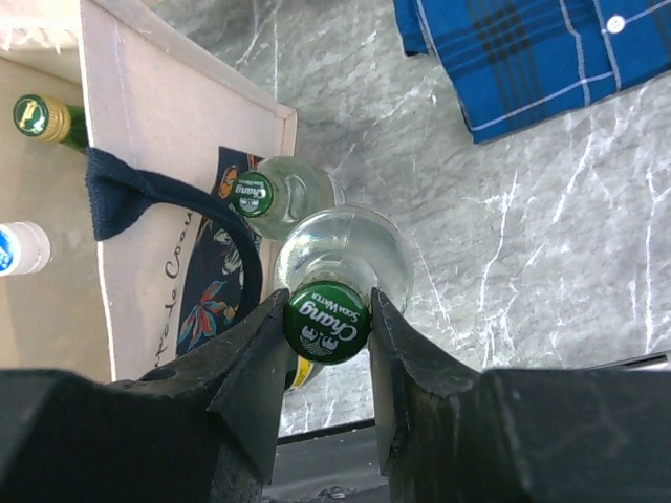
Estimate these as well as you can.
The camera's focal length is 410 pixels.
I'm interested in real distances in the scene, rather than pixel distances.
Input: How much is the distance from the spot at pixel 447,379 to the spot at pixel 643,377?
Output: 4.1 cm
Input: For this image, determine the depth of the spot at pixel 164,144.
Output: 19.7 cm
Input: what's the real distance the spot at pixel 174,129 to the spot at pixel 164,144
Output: 1.4 cm
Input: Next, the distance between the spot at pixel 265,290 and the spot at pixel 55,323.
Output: 17.0 cm
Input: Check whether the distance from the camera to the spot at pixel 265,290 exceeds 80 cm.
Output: no
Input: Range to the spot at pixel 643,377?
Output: 3.3 cm
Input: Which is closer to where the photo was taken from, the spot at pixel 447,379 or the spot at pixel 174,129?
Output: the spot at pixel 447,379
